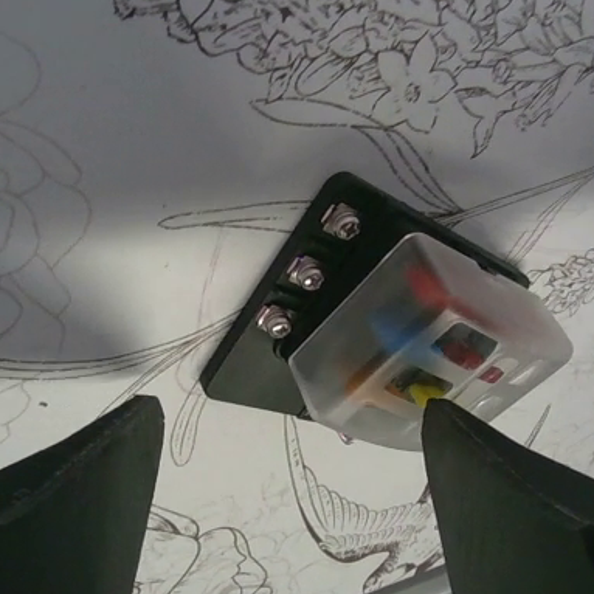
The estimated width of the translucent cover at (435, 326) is 2.3 inches.
